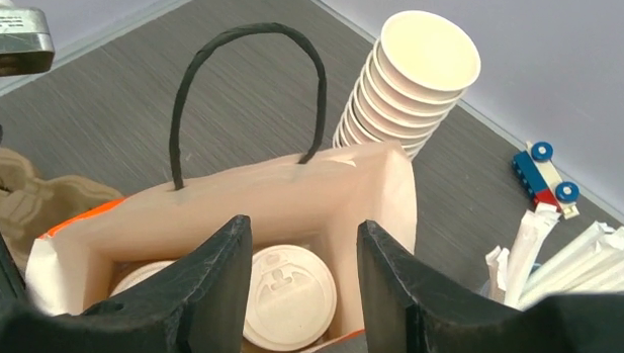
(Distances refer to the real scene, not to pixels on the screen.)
Q1. distance between pixel column 471, row 73 and pixel column 153, row 40?
A1. 50.7 cm

Q2. depth from camera for pixel column 153, row 40
A2. 67.4 cm

Q3. What is the depth separation between pixel column 352, row 99 and pixel column 611, row 59, the farther of the two?
A3. 10.6 cm

Q4. What's the depth of pixel column 471, row 73 in this frame?
A4. 36.0 cm

Q5. what depth is pixel column 561, row 222 at
A5. 60.0 cm

